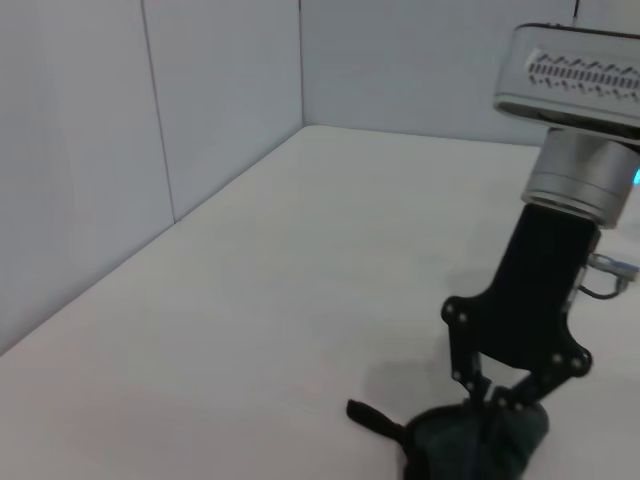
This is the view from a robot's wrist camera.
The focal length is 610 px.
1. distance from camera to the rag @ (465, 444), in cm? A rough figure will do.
39
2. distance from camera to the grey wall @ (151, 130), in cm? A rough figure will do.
66
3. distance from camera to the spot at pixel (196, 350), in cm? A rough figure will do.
52
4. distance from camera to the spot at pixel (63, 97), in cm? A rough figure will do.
54
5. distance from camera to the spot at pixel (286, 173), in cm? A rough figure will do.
86
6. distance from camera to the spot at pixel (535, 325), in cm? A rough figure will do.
36
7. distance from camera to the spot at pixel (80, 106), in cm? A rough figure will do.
56
